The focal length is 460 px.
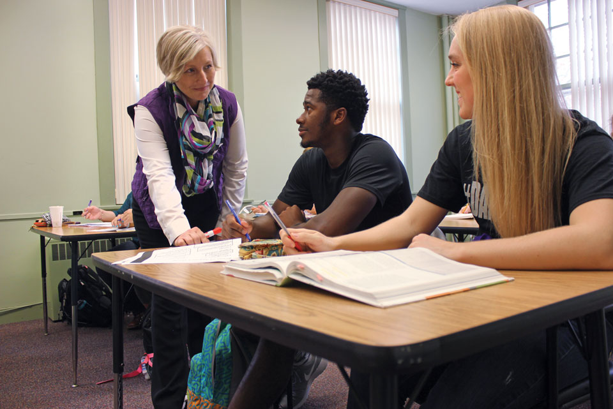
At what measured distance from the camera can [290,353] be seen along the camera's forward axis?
3.49ft

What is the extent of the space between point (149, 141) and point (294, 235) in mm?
807

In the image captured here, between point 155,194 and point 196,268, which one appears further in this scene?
point 155,194

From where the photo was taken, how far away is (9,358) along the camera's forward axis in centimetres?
264

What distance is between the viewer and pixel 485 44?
3.29ft

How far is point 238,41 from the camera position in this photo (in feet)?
15.1

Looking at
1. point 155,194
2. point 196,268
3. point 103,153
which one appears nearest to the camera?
point 196,268

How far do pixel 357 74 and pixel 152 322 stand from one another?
4613mm

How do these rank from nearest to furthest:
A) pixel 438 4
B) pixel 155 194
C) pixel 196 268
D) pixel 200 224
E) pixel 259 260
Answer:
pixel 259 260 < pixel 196 268 < pixel 155 194 < pixel 200 224 < pixel 438 4

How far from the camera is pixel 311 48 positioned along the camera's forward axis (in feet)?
16.8

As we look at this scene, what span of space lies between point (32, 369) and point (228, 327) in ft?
5.38

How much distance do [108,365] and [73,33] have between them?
9.25ft

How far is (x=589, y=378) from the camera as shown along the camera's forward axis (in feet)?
2.30

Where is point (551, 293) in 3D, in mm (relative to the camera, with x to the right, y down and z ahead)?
(310, 113, 586)

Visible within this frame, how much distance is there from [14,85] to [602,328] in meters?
4.15

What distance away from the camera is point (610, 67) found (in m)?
5.07

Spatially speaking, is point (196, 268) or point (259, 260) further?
point (196, 268)

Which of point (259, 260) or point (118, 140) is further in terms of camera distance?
point (118, 140)

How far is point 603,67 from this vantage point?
512cm

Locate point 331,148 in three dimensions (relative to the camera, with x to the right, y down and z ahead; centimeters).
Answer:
(10, -21, 179)

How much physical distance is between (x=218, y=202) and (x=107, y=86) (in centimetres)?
268

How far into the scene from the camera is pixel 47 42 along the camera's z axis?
147 inches

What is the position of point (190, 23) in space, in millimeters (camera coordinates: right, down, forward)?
(-1115, -1745, 4457)
